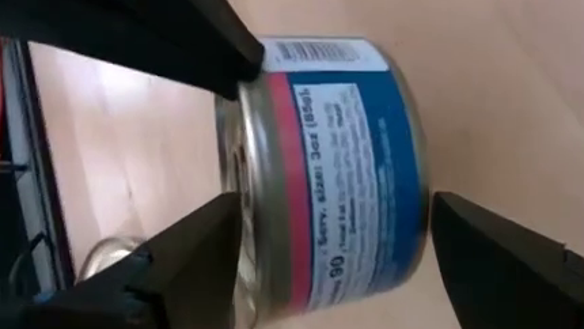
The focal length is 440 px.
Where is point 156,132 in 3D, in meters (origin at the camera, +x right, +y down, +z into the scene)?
(-0.086, -0.021, 0.281)

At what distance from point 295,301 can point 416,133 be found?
49 mm

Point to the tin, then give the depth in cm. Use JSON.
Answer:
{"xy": [332, 185], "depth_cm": 9.7}

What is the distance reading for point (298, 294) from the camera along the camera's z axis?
0.103 m

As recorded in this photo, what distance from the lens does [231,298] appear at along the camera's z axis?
93 mm

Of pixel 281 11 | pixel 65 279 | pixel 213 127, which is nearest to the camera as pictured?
pixel 281 11

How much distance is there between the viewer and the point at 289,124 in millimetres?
97

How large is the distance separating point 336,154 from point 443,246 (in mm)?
33

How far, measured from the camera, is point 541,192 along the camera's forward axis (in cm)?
14.8

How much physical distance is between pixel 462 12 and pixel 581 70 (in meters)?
0.047

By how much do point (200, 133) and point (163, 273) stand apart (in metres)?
0.194

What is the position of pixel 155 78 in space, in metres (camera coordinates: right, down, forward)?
(-0.089, -0.056, 0.283)

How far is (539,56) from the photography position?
5.83 inches

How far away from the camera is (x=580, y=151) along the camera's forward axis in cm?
14.1

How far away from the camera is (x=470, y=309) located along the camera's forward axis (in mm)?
90

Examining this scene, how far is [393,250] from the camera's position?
107 millimetres

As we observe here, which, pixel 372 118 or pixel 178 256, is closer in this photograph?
pixel 178 256

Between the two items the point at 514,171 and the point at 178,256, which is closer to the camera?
the point at 178,256
